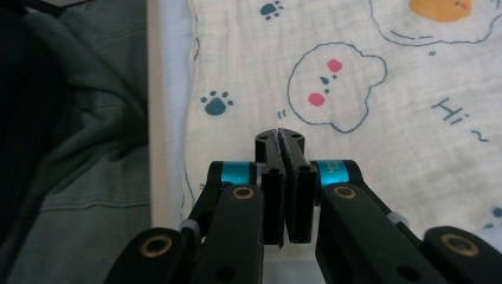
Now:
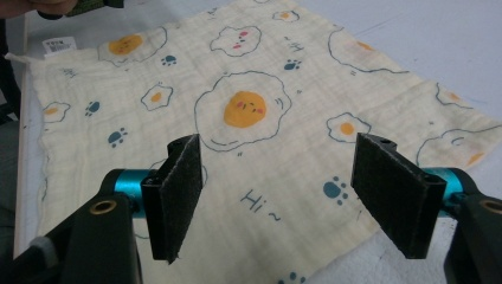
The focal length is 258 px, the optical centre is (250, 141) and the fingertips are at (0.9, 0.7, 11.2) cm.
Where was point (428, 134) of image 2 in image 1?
out of view
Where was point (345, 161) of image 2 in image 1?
out of view
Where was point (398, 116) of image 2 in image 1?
out of view
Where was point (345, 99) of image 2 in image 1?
out of view
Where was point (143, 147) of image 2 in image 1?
[303, 25]
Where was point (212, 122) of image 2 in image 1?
[392, 11]
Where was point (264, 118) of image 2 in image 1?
[470, 17]
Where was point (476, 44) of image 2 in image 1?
out of view
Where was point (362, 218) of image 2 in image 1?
out of view
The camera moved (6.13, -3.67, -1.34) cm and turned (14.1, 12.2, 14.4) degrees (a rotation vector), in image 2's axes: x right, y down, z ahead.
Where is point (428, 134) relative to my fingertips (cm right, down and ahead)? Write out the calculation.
Match in image 1: out of view, so can't triangulate
Depth ≈ 16.7 cm
Right of the camera ≈ 11.7 cm
Down from the camera ≈ -0.4 cm
From the fingertips = (right, down, depth) - fingertips = (11.7, -0.4, 16.7) - (0.9, 0.7, 11.2) = (10.8, -1.1, 5.5) cm
Between the fingers? no
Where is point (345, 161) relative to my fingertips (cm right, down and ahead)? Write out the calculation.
Match in image 1: out of view, so can't triangulate
Depth ≈ 16.1 cm
Right of the camera = (x - centre x) × depth / focal length = (345 - 250) × 16.1 / 258 = 5.9 cm
Down from the camera = (y - centre y) × depth / focal length = (161 - 141) × 16.1 / 258 = 1.2 cm
From the fingertips = (right, down, depth) - fingertips = (5.9, 1.2, 16.1) - (0.9, 0.7, 11.2) = (5.0, 0.5, 4.9) cm
Between the fingers? no
